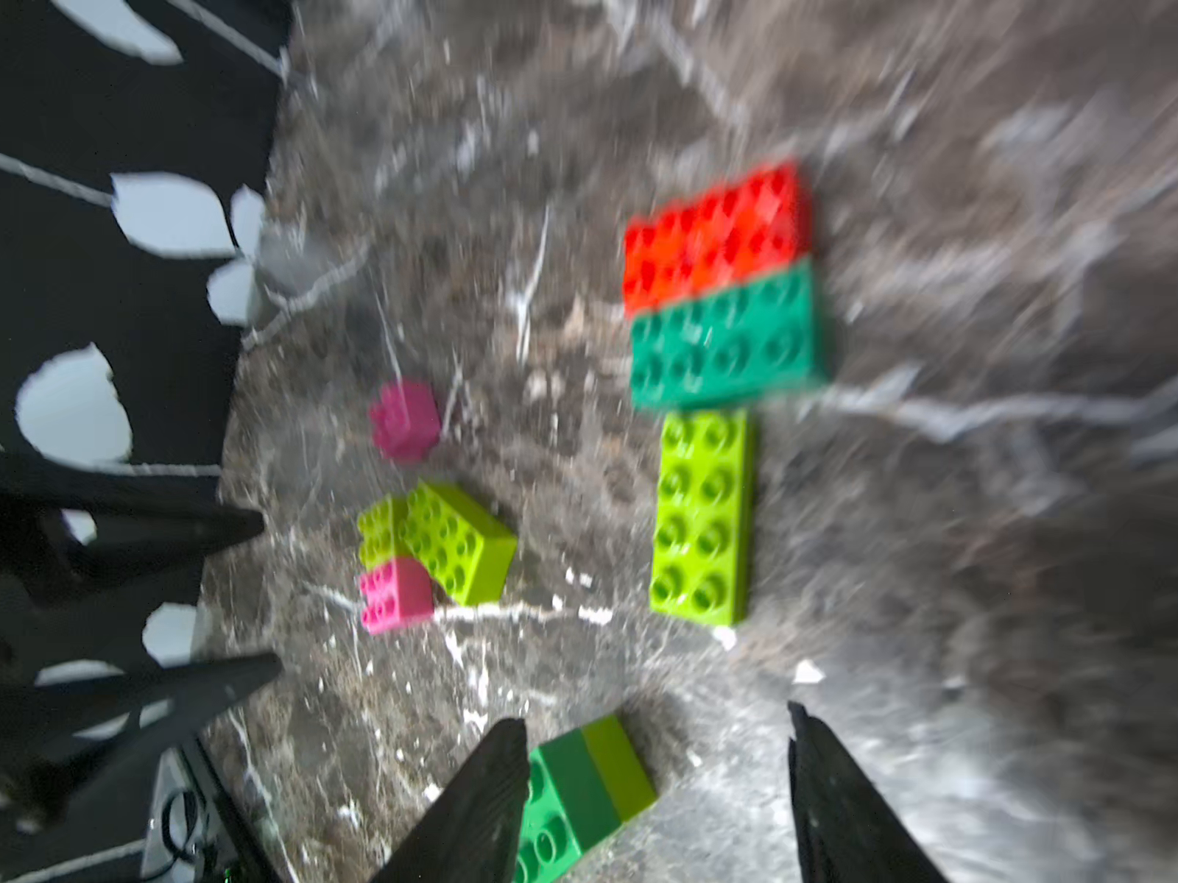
1. Suppose you skip the long lime green brick at (705, 464) except when it is nearer the camera than the small pink cube at (406, 412). Do you skip the long lime green brick at (705, 464)?
no
2. Is it true that the long lime green brick at (705, 464) is closer to the camera than the small pink cube at (406, 412)?
yes
3. Suppose someone at the camera is told the small pink cube at (406, 412) is leftward of the long lime green brick at (705, 464). Were they told the truth?
yes
4. If you scanned the image starting at its right edge, which would you reach last, the long lime green brick at (705, 464) or the small pink cube at (406, 412)?
the small pink cube
